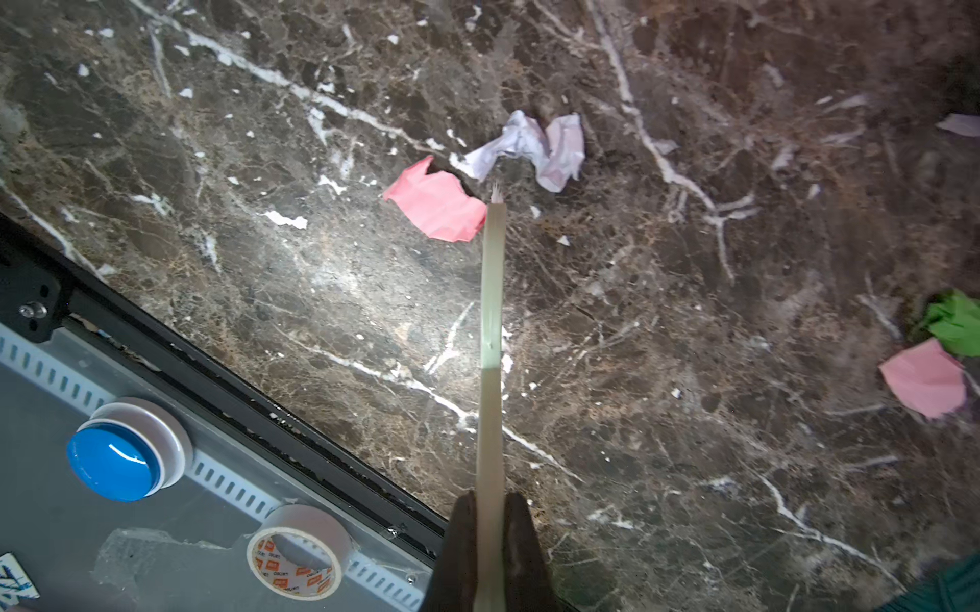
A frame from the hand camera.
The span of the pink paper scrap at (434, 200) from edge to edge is 42 mm.
